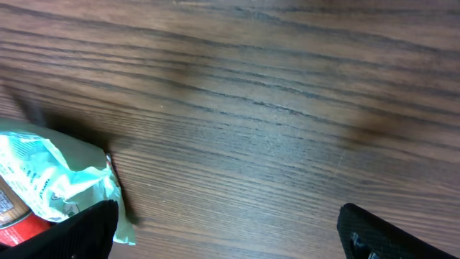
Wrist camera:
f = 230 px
What's the planar correction from the current tool axis to the green packet?
A. right by 8.8 centimetres, up by 0.3 centimetres
B. left by 8.8 centimetres, up by 0.3 centimetres
B.
how much further does the gripper need to advance to be level with the green packet
2.6 centimetres.
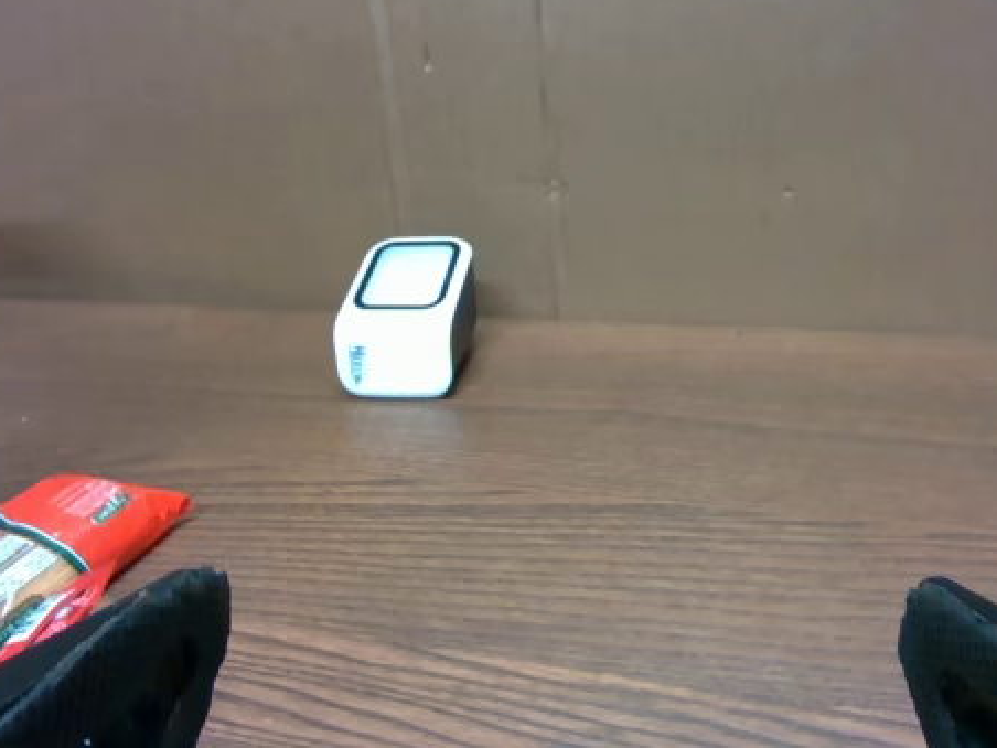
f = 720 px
how much further does the gripper need to advance to be level with the package near column 31, row 563
A. 19.3 centimetres
B. 9.4 centimetres
A.
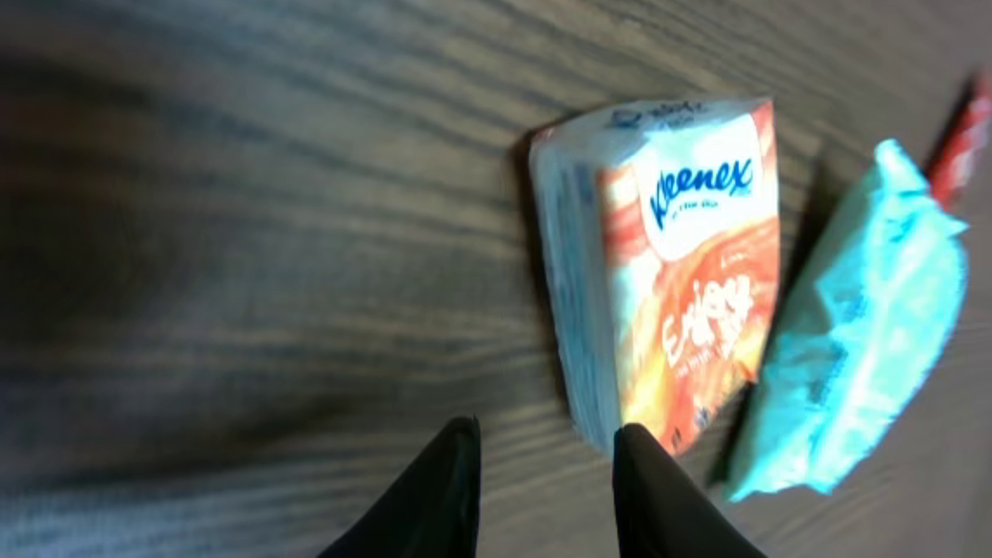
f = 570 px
how much further does the gripper need to advance to be level with the snack packet near column 876, row 295
A. 8.9 centimetres
B. 26.9 centimetres
C. 15.5 centimetres
A.
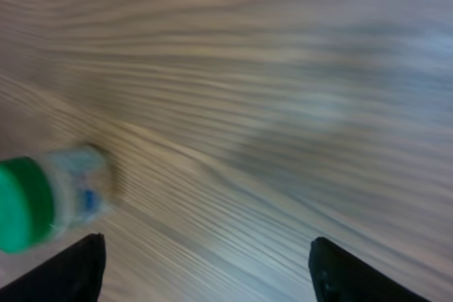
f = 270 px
how much further does the gripper need to advance to be level with the jar
A. 2.6 centimetres
B. 4.7 centimetres
C. 15.5 centimetres
D. 8.6 centimetres
D.
